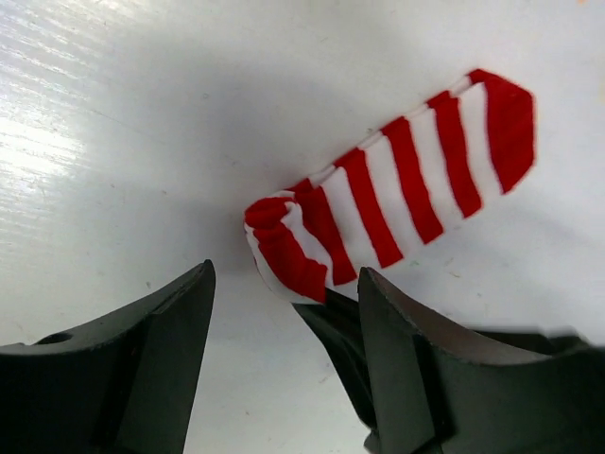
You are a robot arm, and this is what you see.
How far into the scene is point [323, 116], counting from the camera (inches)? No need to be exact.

7 inches

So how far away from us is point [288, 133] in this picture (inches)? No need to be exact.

7 inches

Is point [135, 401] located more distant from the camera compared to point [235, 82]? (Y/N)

N

